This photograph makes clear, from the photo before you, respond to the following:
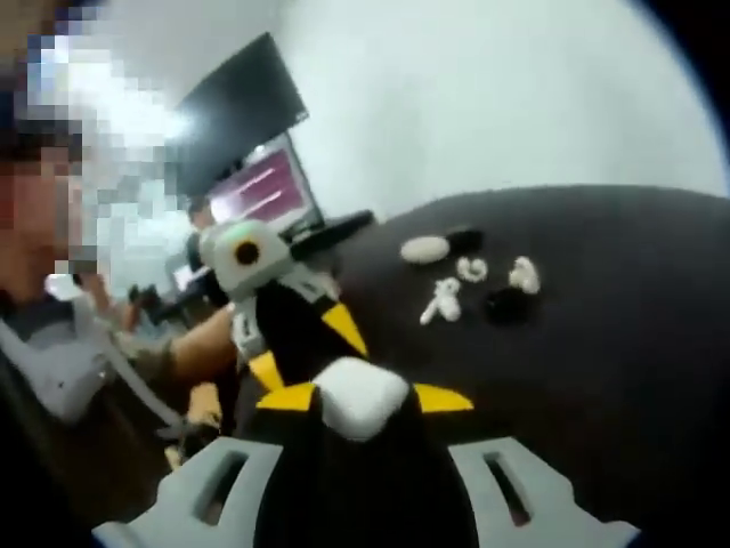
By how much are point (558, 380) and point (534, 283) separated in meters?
0.083

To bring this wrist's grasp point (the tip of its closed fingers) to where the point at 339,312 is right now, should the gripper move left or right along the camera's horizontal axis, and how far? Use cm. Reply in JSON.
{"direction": "left", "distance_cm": 3.2}

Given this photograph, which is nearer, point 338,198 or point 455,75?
point 455,75

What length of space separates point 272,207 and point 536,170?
769mm

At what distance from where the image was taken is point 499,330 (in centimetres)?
13.8

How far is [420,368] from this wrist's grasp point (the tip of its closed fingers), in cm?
2.5

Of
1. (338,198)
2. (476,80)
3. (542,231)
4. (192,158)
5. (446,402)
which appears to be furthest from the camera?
(338,198)

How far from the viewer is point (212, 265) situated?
0.207 metres

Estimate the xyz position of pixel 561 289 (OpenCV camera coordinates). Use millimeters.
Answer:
(147, 11, 138)

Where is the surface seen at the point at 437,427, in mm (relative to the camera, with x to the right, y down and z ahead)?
(25, 53, 70)

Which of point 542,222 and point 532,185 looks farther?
point 532,185

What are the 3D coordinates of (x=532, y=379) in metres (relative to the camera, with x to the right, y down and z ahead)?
(0.084, 0.053, 0.093)

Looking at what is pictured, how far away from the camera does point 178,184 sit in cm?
65.6

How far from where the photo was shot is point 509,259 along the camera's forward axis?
0.704 feet

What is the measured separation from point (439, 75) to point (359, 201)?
0.965 metres

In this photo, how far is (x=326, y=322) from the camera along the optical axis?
0.180 meters

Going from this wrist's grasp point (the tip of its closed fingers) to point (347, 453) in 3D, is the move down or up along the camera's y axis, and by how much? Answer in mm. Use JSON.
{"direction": "down", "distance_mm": 34}

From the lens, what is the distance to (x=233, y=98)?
0.514 m

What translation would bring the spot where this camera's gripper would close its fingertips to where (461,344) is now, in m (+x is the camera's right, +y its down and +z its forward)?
(0.050, -0.011, 0.016)

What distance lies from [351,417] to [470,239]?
0.257 metres

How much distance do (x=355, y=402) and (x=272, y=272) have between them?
16.4 centimetres

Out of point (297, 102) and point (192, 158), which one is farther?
point (192, 158)

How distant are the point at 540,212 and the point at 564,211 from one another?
4.3 centimetres

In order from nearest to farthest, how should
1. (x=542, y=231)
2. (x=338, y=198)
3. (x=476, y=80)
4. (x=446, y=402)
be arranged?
(x=446, y=402) → (x=542, y=231) → (x=476, y=80) → (x=338, y=198)

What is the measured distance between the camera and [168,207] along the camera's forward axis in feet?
5.902

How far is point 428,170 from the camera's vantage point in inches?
32.66

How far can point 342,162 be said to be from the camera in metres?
1.374
